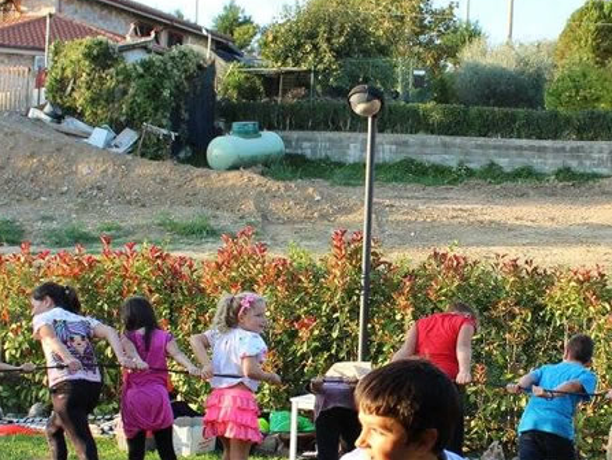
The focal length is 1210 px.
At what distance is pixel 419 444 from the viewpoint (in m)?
3.20

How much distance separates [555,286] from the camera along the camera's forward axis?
10323 mm

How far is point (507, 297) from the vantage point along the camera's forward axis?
10501 mm

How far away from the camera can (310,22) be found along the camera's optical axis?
4199 cm

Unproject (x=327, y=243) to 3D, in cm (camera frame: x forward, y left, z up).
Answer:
(2530, -46, -28)

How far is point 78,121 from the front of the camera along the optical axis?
3567cm

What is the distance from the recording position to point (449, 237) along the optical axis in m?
25.6

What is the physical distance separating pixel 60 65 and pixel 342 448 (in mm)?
29730

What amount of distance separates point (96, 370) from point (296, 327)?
3.50 m

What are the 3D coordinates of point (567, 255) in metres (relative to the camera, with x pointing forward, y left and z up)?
(22.87, -5.02, -0.47)

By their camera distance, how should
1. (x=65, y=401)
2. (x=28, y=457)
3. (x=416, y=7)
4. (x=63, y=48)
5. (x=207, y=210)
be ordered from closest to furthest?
(x=65, y=401)
(x=28, y=457)
(x=207, y=210)
(x=63, y=48)
(x=416, y=7)

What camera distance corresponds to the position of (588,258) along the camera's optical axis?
73.3ft

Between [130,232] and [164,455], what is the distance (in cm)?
1844

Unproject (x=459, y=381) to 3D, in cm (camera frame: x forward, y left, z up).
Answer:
(759, -97, -96)

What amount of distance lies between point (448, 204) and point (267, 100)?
39.4 ft

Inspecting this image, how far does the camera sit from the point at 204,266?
12.0m

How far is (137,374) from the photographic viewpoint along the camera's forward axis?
25.8 ft

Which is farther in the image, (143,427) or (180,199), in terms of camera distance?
(180,199)

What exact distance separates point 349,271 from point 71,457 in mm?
2961

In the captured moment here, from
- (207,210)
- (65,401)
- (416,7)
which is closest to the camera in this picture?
(65,401)

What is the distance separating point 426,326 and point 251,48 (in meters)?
47.6

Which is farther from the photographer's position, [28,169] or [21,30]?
[21,30]

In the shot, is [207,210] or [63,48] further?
[63,48]
